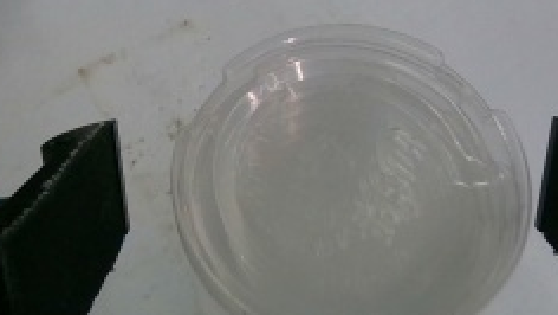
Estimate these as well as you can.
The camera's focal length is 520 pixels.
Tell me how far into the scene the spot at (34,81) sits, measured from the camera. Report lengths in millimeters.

I'd estimate 301 mm.

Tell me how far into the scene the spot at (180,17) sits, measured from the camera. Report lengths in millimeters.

I'd estimate 322 mm.

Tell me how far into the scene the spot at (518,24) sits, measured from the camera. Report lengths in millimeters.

I'd estimate 315 mm.

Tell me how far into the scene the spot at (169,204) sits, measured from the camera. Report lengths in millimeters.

I'd estimate 265 mm.

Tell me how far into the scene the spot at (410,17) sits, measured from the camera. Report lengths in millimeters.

I'd estimate 320 mm.

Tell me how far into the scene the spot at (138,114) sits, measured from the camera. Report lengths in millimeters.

I'd estimate 290 mm.

